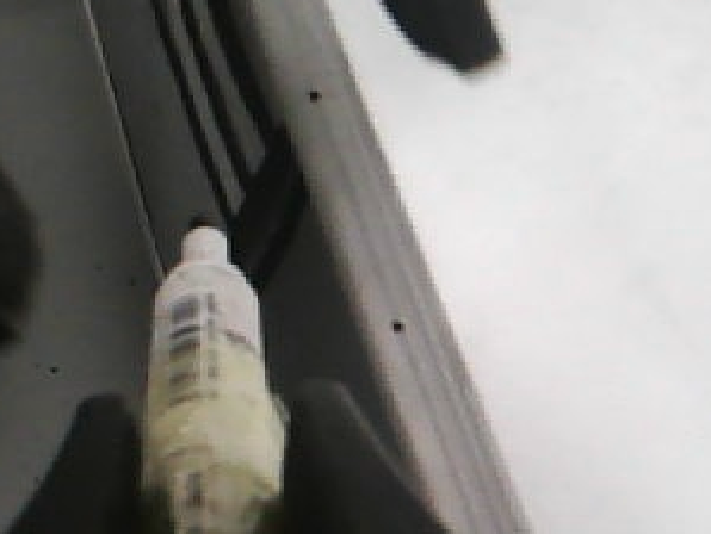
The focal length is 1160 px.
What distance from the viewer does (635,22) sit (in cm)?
25.8

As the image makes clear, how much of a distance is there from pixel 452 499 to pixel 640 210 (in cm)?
7.2

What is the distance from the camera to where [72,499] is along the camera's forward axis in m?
0.091

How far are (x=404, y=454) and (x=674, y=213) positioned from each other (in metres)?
0.076

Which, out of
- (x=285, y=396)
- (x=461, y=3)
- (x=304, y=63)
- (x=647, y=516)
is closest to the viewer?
(x=461, y=3)

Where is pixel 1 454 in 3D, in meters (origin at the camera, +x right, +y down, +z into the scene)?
(-0.333, 0.177, 1.091)

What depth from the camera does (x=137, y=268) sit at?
115.9 cm

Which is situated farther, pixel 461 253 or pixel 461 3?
pixel 461 253

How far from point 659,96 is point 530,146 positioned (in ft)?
0.095

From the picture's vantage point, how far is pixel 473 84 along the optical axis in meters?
0.275

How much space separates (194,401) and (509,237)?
164mm

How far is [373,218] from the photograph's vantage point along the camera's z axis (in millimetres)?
277

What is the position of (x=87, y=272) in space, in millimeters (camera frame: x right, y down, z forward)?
(-269, 7, 1156)

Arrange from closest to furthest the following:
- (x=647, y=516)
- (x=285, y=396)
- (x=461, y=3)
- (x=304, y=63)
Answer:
(x=461, y=3)
(x=647, y=516)
(x=304, y=63)
(x=285, y=396)

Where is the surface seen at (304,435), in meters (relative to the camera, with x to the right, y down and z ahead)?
(-0.005, 0.015, 0.103)

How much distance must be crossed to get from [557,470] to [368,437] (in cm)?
15.4

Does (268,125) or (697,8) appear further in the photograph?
(268,125)

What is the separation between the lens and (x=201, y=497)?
99 millimetres

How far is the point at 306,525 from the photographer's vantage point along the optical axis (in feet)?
0.305

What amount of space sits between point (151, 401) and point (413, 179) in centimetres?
17.0

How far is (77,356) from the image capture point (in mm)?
1122

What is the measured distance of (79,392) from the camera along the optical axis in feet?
3.644

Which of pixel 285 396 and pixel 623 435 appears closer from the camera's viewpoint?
pixel 623 435
